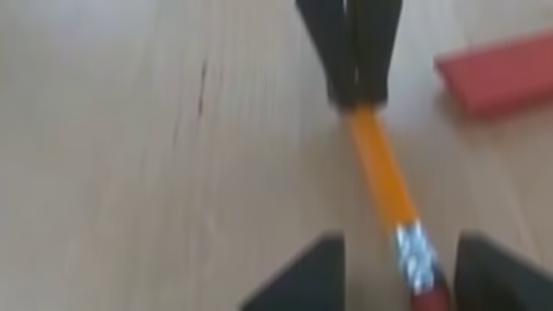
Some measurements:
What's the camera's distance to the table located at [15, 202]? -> 12.0 cm.
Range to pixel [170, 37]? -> 14.8 cm.
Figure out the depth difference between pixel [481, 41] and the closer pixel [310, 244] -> 3.5 cm.
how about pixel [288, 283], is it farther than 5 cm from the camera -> Yep.
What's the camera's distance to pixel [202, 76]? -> 13.4 cm.
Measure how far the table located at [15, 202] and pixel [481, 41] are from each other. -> 10.7 cm.
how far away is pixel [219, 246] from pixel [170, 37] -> 6.7 cm.
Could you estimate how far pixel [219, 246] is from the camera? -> 10.0 cm.
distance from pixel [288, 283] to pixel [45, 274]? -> 5.0 cm.
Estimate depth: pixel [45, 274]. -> 10.5 cm.
